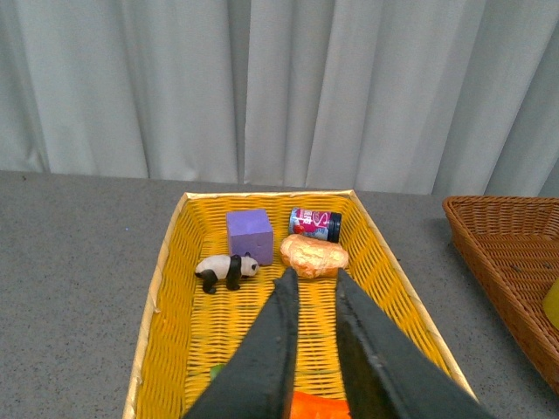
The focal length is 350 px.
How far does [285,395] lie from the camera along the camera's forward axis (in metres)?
0.062

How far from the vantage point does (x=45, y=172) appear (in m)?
0.718

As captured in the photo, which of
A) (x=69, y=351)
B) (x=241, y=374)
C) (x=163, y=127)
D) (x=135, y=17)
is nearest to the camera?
(x=241, y=374)

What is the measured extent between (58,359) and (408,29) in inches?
26.01

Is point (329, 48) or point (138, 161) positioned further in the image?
point (138, 161)

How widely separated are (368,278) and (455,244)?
201 mm

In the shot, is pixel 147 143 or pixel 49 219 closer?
pixel 49 219

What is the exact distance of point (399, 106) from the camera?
62.2 centimetres

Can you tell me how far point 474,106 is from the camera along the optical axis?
25.32 inches

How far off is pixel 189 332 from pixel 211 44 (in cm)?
44.3

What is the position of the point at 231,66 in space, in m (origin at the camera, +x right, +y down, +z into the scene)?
(-0.081, -0.257, 0.601)

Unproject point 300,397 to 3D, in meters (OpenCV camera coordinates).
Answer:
(0.019, 0.165, 0.312)

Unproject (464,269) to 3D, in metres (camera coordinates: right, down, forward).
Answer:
(0.282, 0.083, 0.527)

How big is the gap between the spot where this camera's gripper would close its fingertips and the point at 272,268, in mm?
401

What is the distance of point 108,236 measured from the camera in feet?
1.803

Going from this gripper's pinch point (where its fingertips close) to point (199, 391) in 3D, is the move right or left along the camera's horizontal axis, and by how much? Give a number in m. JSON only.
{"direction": "left", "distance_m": 0.088}

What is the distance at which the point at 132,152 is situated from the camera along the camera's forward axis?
680 mm

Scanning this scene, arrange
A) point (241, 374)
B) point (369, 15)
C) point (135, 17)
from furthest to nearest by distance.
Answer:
point (135, 17)
point (369, 15)
point (241, 374)

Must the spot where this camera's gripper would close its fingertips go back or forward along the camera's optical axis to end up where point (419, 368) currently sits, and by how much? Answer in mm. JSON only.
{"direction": "back", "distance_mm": 38}

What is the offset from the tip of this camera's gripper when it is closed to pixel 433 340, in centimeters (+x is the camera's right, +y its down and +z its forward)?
(14.3, 10.6, 24.0)

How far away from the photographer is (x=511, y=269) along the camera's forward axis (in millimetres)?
519

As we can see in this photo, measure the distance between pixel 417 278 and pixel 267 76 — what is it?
15.54 inches

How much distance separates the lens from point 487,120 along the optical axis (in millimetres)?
644

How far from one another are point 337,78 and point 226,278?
0.374 metres

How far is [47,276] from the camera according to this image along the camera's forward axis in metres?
0.471

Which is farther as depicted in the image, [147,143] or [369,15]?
[147,143]

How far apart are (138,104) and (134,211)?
7.94 inches
